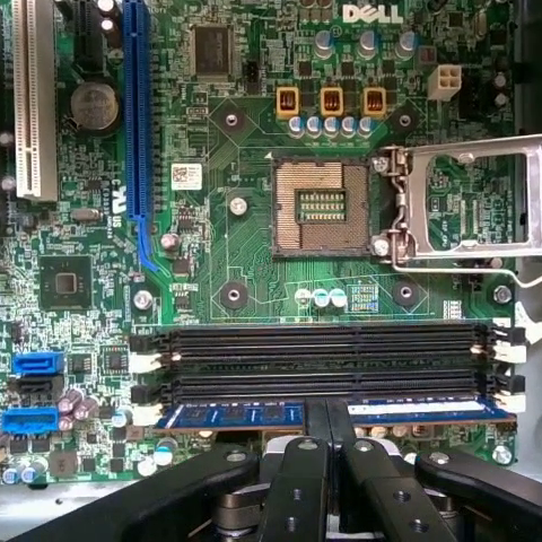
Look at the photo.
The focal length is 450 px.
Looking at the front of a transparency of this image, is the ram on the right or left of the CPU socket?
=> Left.
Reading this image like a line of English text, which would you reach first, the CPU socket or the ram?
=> The ram.
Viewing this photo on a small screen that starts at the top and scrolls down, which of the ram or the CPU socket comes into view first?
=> The CPU socket.
